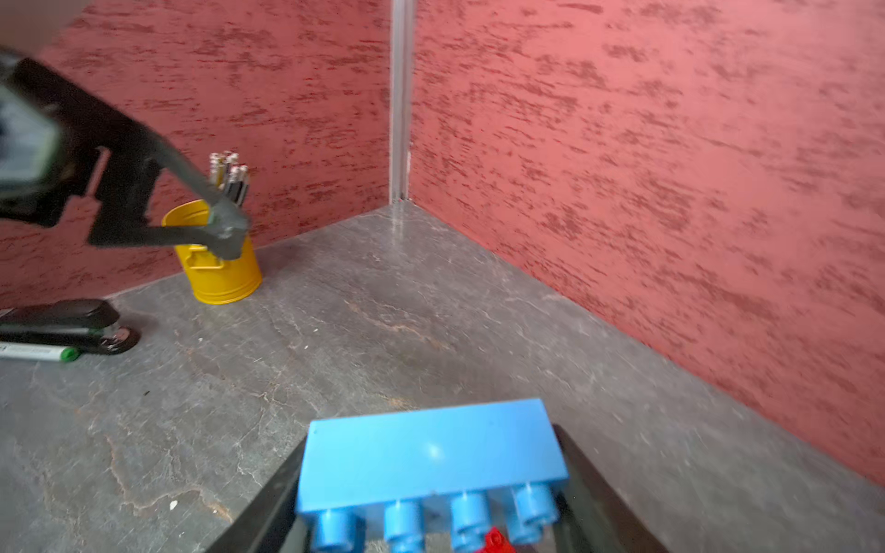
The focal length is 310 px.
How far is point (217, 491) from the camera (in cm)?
28.6
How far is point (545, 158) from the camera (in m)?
0.51
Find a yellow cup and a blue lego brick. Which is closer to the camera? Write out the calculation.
Yellow cup: pixel (222, 281), depth ~ 43.7 cm
Blue lego brick: pixel (462, 471), depth ~ 7.2 cm
Compare the depths: 7.2 < 43.7
Answer: blue lego brick
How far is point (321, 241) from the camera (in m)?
0.61
